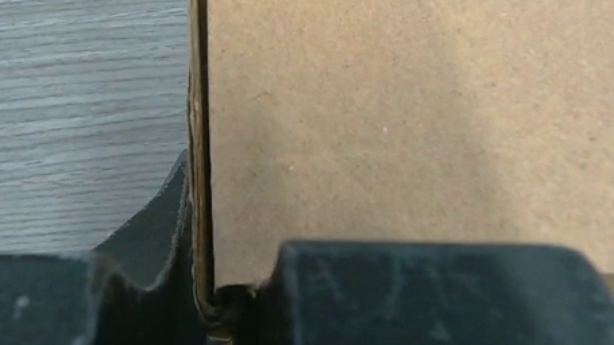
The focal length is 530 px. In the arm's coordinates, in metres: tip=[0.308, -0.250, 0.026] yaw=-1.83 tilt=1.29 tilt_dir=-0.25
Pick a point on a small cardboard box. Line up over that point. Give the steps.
Small cardboard box: pixel (462, 96)
Spot straight below the gripper: (218, 171)
Error right in the image ≈ 0.033 m
Error up in the image ≈ -0.016 m, after correcting for the viewing angle (in raw pixels, the point is above the landing spot)
Image right, in the arm's axes = (cos(yaw), sin(yaw)) = (cos(-1.83), sin(-1.83)) = (-0.256, -0.967)
Image up, in the arm's axes = (-sin(yaw), cos(yaw)) = (0.967, -0.256)
Move = error right × image right + error up × image up = 0.033 × (-0.256, -0.967) + (-0.016) × (0.967, -0.256) = (-0.024, -0.028) m
Goal = tip + move = (0.308, -0.250) + (-0.024, -0.028) = (0.284, -0.278) m
Length of the move = √((-0.024)² + (-0.028)²) = 0.037 m
Already lined up (within 0.02 m)? 0.037 ≥ 0.02, so no
